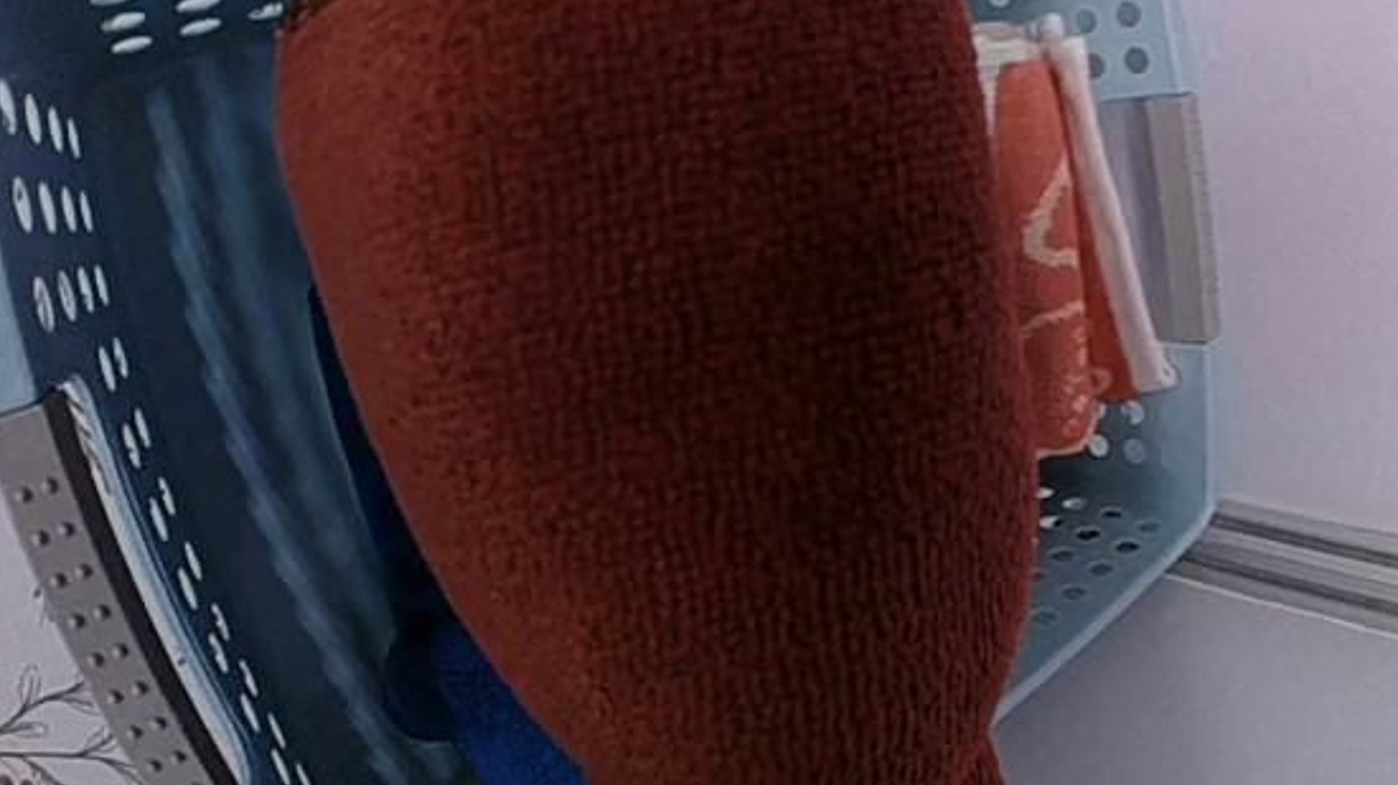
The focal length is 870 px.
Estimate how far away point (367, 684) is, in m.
0.185
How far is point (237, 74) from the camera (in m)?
0.159
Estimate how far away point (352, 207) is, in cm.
6.0
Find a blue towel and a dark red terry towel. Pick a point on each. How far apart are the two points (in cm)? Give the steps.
Blue towel: at (446, 692), depth ≈ 15.3 cm
Dark red terry towel: at (636, 158), depth ≈ 5.7 cm
Difference in the image plane ≈ 10.0 cm
Depth difference = 15.3 − 5.7 = 9.6 cm
Total distance = √(difference in the image plane² + depth difference²) = √(10.0² + 9.6²) = 13.9 cm
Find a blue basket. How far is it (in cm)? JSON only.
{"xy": [133, 268], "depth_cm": 14.9}
